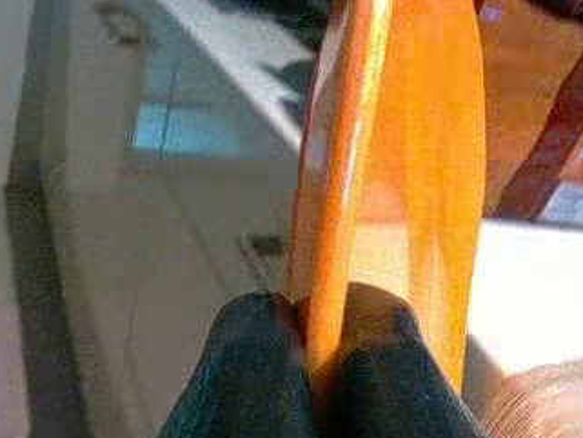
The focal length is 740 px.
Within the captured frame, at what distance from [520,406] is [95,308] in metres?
0.84

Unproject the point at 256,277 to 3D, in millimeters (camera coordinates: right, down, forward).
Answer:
(-25, 41, 515)

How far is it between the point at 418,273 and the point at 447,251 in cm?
1.8

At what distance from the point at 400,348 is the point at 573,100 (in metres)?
0.35

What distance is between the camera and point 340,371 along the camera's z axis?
7.6cm

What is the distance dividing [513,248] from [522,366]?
4.46 inches

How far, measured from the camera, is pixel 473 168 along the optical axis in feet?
0.69

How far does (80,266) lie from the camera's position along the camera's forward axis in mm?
1149

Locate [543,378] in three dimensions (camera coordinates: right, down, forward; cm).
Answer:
(9.6, 6.1, 28.7)

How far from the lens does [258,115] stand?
0.52 metres

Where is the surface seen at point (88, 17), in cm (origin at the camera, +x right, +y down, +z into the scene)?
(-30.3, -29.8, 108.5)

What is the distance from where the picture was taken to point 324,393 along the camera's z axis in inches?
3.02

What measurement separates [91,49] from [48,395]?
1.748ft

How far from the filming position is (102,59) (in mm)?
990

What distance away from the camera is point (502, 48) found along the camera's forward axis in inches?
14.26

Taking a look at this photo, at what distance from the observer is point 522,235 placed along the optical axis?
41.2 cm

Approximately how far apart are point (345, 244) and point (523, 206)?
0.36m

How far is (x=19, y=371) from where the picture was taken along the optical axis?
1.15 m
